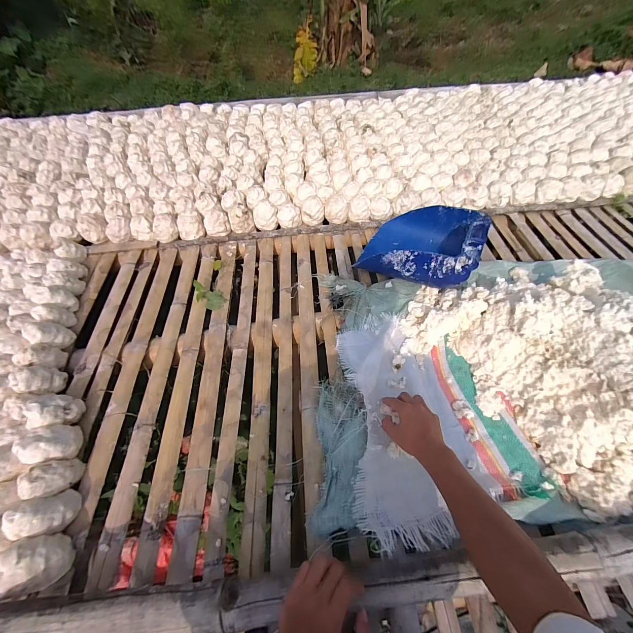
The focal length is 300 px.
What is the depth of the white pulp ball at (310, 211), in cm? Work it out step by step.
Edge pixels: (312, 196), (312, 226)
Physical span: about 11.1 cm
Apparent span = 226 - 196 = 30 px
Distance from the camera = focal length * physical span / apparent span = 300 * 11.1 / 30 = 111.0 cm
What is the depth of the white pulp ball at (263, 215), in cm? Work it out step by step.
Edge pixels: (265, 199), (265, 230)
Physical span: about 11.1 cm
Apparent span = 230 - 199 = 31 px
Distance from the camera = focal length * physical span / apparent span = 300 * 11.1 / 31 = 107.4 cm
